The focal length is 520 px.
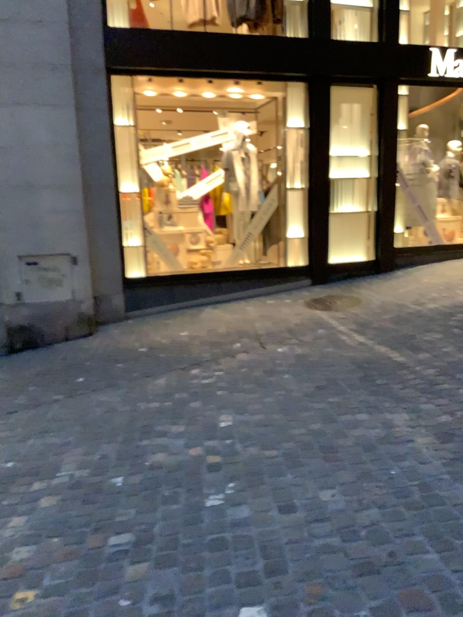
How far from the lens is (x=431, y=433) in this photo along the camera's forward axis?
8.89 ft

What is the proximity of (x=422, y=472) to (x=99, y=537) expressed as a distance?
1.46 m

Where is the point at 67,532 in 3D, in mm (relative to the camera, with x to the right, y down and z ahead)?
(-711, 1008, 2250)

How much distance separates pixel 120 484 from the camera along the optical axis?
8.55 ft

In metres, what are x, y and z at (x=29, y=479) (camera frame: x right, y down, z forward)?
(-1.10, 0.97, 2.81)

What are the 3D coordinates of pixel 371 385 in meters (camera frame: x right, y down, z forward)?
(0.96, 0.57, 3.51)

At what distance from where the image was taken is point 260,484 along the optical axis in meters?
2.43

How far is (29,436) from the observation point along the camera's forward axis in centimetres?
342

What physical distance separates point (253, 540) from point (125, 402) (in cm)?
201

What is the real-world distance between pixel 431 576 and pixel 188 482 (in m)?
1.20

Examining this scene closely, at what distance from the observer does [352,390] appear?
347 centimetres

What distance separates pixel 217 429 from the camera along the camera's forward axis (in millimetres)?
3133

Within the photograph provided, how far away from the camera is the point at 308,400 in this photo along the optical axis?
340 centimetres

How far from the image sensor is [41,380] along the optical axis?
180 inches

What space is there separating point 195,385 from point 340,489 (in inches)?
73.9

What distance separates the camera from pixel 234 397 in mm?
3633

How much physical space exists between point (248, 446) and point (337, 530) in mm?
898
